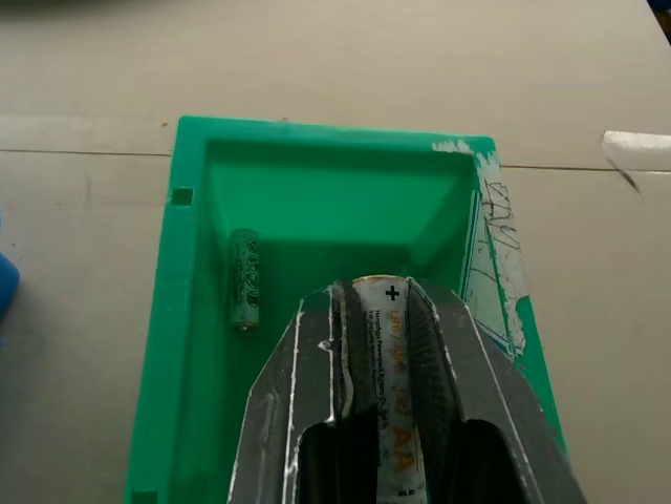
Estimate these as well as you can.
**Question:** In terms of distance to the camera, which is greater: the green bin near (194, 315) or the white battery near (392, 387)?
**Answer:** The green bin

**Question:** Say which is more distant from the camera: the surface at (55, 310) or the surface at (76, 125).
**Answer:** The surface at (76, 125)

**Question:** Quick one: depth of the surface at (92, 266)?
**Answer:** 18.6 cm

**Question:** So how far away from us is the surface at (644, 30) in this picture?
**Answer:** 32.3 cm

